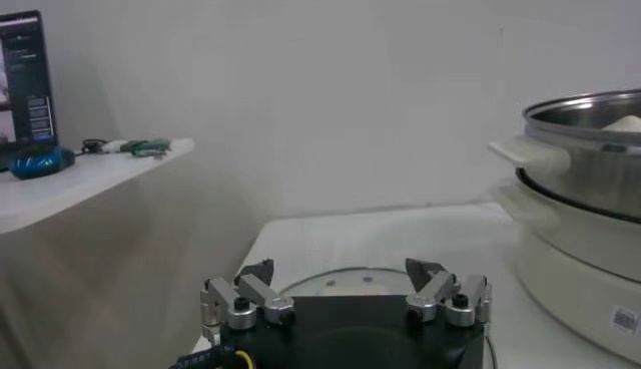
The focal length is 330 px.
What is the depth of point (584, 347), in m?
0.328
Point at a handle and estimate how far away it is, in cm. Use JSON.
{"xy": [544, 159], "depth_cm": 30.7}
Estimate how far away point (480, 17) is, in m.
0.578
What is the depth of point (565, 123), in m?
0.430
